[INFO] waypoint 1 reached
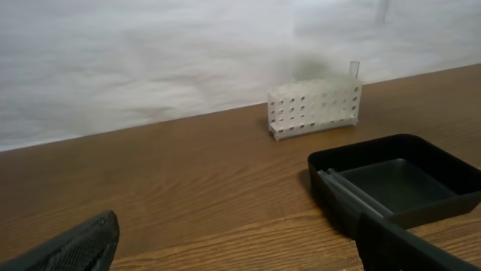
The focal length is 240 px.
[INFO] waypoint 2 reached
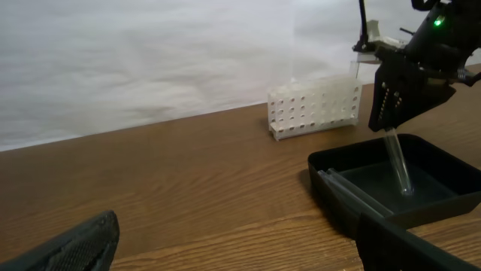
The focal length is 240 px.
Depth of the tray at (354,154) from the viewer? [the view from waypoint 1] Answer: 14.6 in from the camera.
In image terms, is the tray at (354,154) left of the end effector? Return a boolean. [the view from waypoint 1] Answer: False
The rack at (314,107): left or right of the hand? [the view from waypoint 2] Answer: From what I can see, right.
